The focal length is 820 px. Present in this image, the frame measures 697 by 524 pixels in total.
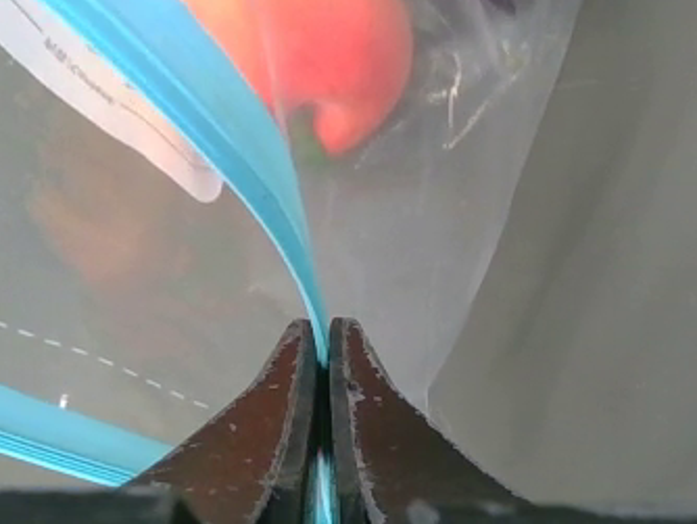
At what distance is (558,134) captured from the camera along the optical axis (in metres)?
0.261

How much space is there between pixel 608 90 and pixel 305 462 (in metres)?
0.206

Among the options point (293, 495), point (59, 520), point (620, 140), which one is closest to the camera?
point (59, 520)

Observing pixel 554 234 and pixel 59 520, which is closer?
pixel 59 520

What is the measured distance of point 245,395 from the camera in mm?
105

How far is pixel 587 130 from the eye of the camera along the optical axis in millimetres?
258

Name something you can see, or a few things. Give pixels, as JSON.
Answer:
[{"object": "white label", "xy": [44, 32]}]

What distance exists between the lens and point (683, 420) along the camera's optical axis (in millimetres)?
242

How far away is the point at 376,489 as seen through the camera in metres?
0.077

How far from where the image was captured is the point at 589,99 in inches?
10.16

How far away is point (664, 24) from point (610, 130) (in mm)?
37

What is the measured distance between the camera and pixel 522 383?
25.8 centimetres

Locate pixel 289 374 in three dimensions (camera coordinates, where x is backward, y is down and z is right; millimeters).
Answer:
(-113, 15, -8)

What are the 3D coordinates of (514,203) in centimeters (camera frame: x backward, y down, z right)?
(-26.3, -1.9, 5.3)

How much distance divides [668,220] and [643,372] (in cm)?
4.7

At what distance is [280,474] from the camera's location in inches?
3.20

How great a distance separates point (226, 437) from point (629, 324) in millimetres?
186

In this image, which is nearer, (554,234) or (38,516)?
(38,516)
